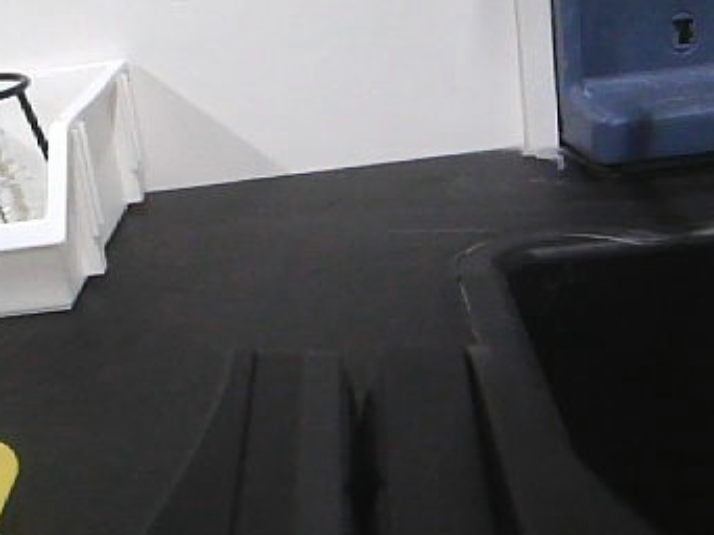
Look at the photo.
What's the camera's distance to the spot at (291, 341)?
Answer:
The spot at (291, 341) appears at a camera distance of 58.2 centimeters.
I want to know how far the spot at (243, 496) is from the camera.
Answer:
The scene depth at the spot at (243, 496) is 9.1 centimeters.
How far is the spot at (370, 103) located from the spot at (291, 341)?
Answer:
The vector from the spot at (370, 103) to the spot at (291, 341) has a length of 30.1 centimeters.
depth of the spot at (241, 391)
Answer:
Along the camera's viewing axis, the spot at (241, 391) is 10.7 centimeters out.
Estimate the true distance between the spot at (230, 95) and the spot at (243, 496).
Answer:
The vector from the spot at (230, 95) to the spot at (243, 496) has a length of 74.9 centimeters.
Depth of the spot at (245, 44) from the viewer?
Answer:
The camera sees the spot at (245, 44) at a depth of 80.1 centimeters.
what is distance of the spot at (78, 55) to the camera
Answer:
From the viewpoint of this photo, the spot at (78, 55) is 80.1 centimeters away.
